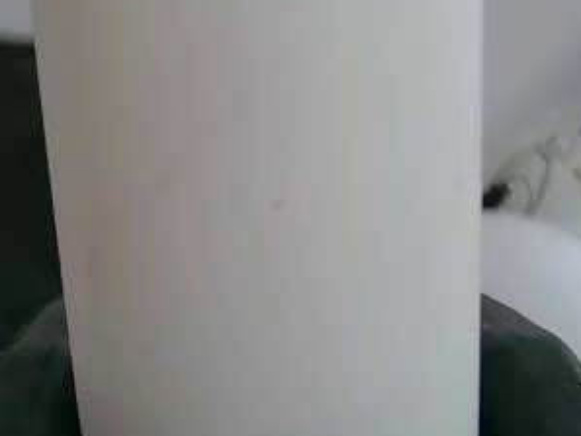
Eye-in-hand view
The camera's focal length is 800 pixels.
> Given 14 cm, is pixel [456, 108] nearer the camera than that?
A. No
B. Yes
B
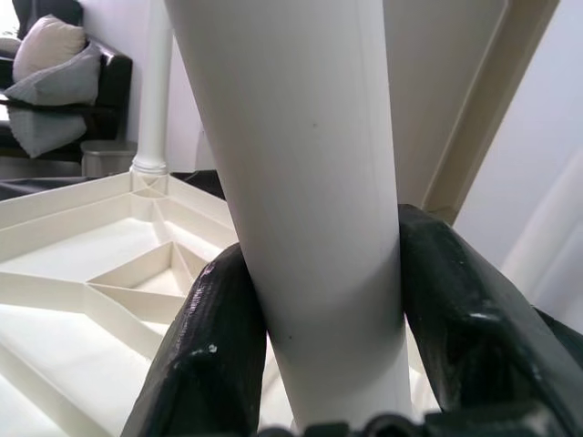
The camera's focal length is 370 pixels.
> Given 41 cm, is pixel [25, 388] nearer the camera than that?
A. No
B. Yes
B
